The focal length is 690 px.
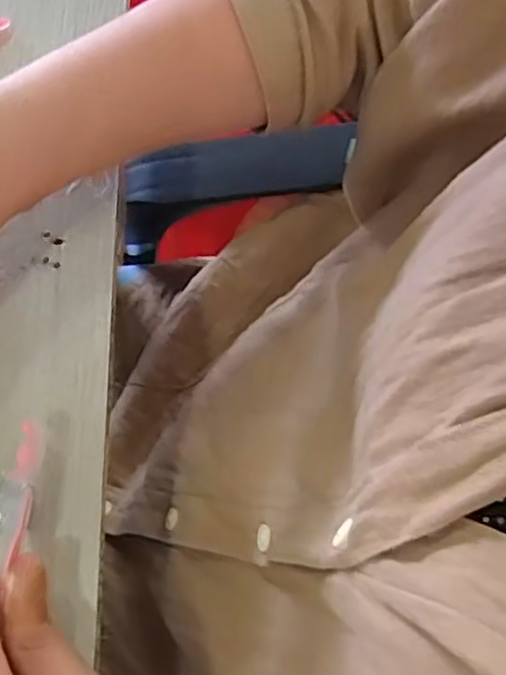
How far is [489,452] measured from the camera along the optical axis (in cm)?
20.4

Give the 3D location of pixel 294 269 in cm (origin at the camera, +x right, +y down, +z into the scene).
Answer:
(2.3, -4.7, 46.7)

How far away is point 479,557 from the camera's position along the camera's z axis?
203 mm

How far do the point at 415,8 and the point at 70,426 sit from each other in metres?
0.224

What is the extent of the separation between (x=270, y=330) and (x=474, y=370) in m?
0.199

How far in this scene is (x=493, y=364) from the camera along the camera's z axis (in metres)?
0.212

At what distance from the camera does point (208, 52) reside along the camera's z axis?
28.2 cm

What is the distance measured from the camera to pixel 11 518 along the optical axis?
10.59 inches

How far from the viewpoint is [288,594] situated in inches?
11.98

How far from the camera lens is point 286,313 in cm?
41.7

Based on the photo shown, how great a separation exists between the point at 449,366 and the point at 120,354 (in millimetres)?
292

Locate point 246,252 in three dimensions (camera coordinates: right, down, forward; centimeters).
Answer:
(-0.8, -5.8, 45.9)

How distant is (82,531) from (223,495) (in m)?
0.074

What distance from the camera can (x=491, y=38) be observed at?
257mm

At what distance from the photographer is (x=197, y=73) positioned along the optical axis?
285mm

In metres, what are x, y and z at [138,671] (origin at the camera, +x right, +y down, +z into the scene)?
(-0.064, 0.171, 0.375)

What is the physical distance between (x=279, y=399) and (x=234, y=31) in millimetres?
175
